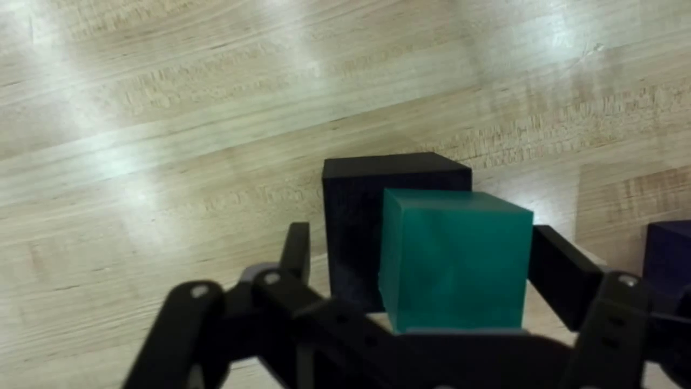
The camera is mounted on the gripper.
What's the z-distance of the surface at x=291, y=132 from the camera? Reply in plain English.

From where the picture was taken, the surface at x=291, y=132 is about 23.6 centimeters away.

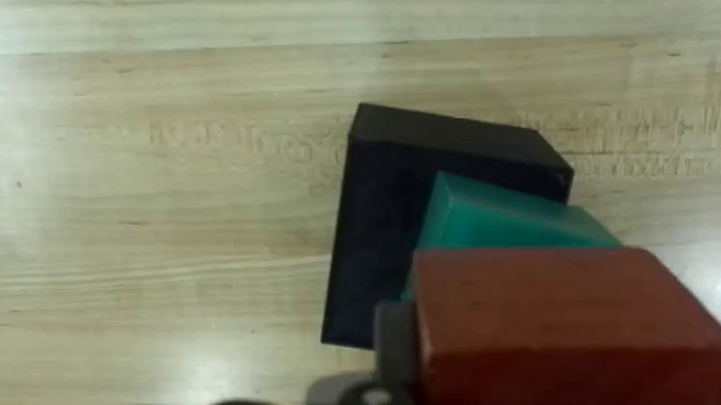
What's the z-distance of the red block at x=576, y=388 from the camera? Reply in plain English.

From where the picture was taken, the red block at x=576, y=388 is about 12.5 centimeters away.

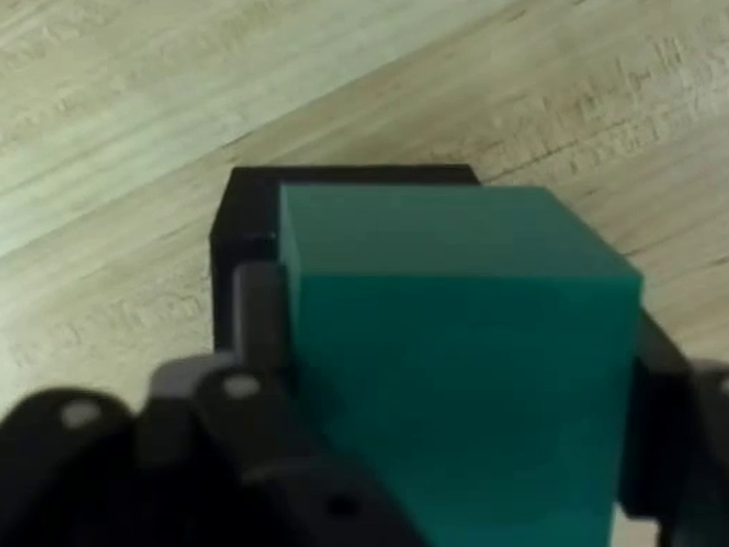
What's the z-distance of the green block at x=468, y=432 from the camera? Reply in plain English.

From where the picture was taken, the green block at x=468, y=432 is about 14.1 centimeters away.

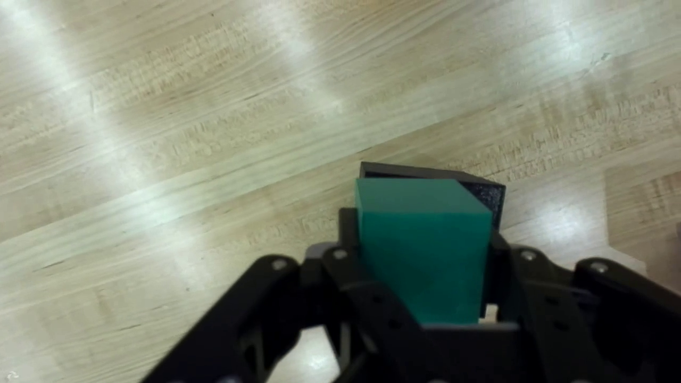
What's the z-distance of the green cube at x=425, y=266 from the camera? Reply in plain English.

From where the picture was taken, the green cube at x=425, y=266 is about 13.8 centimeters away.

